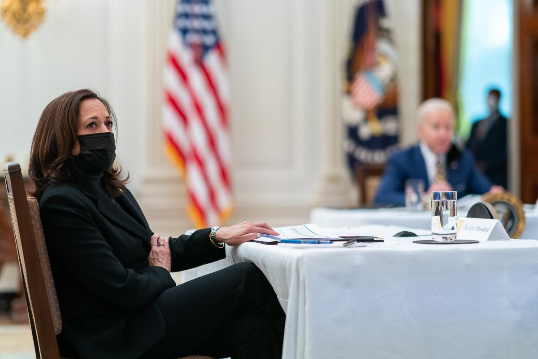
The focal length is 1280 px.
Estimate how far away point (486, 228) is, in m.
3.766
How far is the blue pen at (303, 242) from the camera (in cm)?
344.7
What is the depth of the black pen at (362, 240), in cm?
357.4
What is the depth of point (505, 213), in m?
5.160
